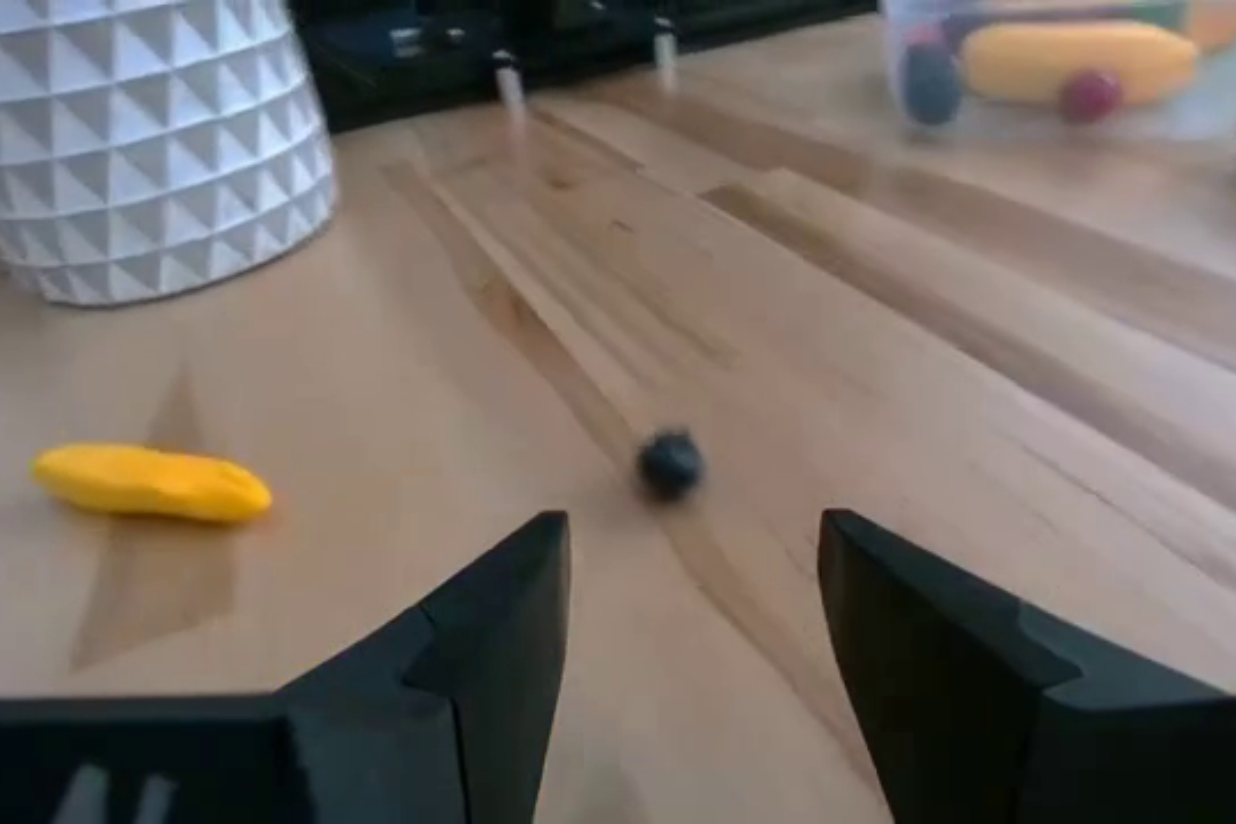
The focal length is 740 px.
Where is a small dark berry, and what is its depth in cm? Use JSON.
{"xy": [669, 461], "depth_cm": 15.5}
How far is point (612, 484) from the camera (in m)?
0.165
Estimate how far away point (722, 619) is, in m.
0.132
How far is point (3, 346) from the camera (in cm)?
25.4
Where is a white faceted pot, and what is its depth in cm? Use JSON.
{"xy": [113, 117], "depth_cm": 23.4}
